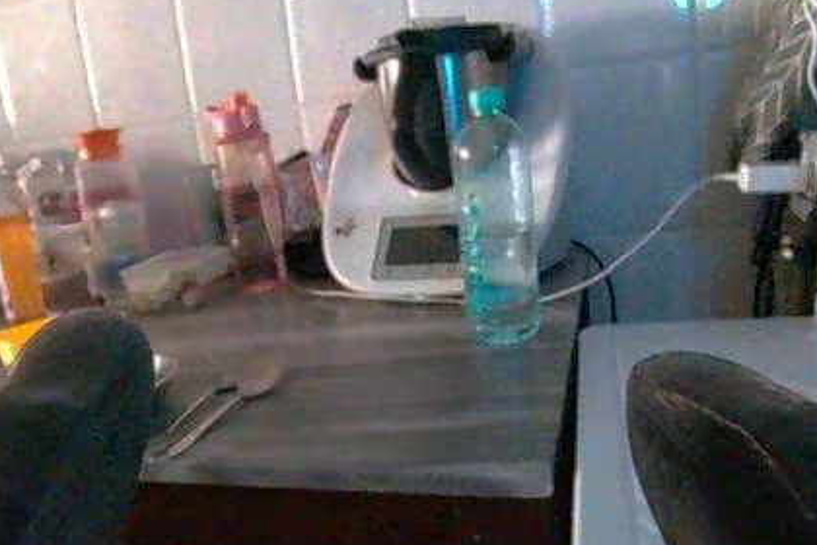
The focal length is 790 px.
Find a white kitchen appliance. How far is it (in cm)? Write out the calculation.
Position in the image: (390, 209)
Edges: (446, 26), (446, 292)
Size in pixels = 292 - 26 = 266 px
Actual size: about 28.4 cm
Depth = focal length * actual size / size in pixels = 790 * 28.4 / 266 = 84.3 cm
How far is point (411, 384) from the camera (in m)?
0.63
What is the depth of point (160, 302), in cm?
98.6
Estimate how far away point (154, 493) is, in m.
0.56
